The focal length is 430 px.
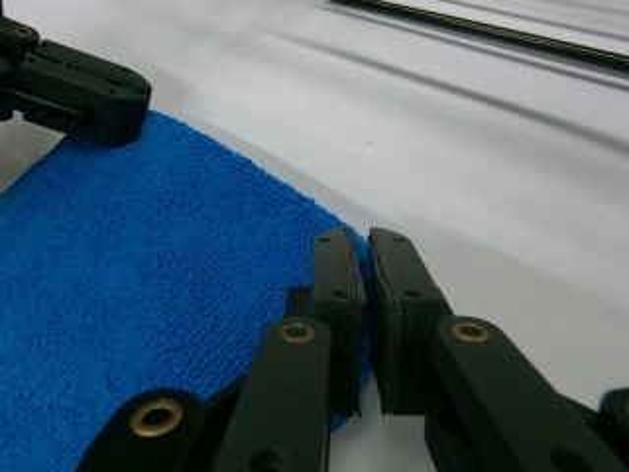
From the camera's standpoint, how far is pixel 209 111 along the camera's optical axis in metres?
0.18

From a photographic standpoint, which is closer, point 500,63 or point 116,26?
point 500,63

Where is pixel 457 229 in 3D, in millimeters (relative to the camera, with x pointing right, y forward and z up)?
(40, 120, 2)

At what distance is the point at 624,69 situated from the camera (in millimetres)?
126

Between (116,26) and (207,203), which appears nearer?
(207,203)

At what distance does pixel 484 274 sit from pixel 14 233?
0.16 meters

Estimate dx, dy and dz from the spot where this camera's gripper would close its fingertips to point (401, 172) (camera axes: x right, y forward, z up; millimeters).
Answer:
(17, 21, 26)

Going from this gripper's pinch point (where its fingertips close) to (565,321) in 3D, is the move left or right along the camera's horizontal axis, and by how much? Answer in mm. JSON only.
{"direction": "right", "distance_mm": 49}

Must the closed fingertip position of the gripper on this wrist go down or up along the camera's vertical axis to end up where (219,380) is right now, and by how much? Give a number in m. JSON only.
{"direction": "down", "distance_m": 0.025}

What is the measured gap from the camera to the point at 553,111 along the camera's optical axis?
12.7 centimetres

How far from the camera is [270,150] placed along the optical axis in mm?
155

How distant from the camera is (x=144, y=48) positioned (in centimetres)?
21.3

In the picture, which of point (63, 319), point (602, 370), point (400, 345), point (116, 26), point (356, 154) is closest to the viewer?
point (400, 345)

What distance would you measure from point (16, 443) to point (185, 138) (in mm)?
103

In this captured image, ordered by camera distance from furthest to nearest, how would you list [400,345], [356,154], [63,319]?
[356,154]
[63,319]
[400,345]

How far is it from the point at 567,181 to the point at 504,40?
0.06 meters

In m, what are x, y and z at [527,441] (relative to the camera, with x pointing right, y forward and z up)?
(0.024, 0.047, -0.023)

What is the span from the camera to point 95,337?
113mm

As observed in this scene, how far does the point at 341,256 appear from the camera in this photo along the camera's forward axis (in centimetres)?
8.8

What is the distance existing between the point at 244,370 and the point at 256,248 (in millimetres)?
32

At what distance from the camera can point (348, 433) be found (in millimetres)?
102

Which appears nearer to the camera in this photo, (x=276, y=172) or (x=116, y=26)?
(x=276, y=172)

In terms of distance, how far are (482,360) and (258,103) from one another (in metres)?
0.14

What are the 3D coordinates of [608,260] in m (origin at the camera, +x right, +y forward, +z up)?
(0.073, 0.104, -0.006)

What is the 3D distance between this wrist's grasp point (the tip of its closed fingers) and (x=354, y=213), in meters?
0.02

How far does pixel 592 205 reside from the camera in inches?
4.36

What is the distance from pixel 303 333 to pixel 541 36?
0.13 meters
